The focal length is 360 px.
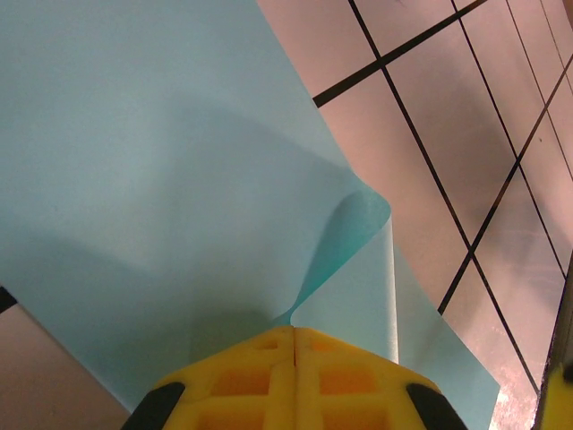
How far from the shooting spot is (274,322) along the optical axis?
0.324 ft

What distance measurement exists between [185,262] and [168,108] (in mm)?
39

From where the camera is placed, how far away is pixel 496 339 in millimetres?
177

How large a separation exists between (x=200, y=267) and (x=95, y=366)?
0.099ft

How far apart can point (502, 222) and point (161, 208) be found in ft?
0.640

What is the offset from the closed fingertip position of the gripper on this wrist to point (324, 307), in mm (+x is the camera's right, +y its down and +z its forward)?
(11, -7, 14)

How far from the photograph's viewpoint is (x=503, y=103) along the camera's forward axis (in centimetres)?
23.2

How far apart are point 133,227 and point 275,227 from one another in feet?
0.129

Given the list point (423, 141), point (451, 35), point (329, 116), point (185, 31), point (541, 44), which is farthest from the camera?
point (541, 44)

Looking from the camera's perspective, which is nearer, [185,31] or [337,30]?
[185,31]

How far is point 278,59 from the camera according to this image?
115 millimetres

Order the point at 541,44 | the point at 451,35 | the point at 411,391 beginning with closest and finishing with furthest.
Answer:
the point at 411,391 < the point at 451,35 < the point at 541,44

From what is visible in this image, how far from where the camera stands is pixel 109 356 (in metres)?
0.073

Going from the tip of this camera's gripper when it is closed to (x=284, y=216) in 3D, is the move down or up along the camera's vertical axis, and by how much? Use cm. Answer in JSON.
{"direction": "up", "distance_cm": 3.4}

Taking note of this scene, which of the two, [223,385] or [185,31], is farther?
[185,31]

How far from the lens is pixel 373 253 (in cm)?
12.7

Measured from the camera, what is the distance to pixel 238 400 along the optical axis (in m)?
0.059

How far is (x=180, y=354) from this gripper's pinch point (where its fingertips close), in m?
0.028

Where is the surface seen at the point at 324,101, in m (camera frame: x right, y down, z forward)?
(0.014, -0.041, 0.125)

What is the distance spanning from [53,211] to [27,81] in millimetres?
27

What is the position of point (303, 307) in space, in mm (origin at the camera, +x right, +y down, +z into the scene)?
(6, 27, 105)

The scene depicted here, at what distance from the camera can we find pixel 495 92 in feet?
0.742

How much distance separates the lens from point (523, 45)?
0.278m

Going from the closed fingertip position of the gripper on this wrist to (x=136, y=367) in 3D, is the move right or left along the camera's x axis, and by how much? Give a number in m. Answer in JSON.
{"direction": "left", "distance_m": 0.033}

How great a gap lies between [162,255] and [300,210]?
0.045 m

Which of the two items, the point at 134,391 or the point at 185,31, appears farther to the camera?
the point at 185,31

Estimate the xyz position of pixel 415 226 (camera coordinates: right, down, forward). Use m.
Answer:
(0.055, 0.004, 0.148)
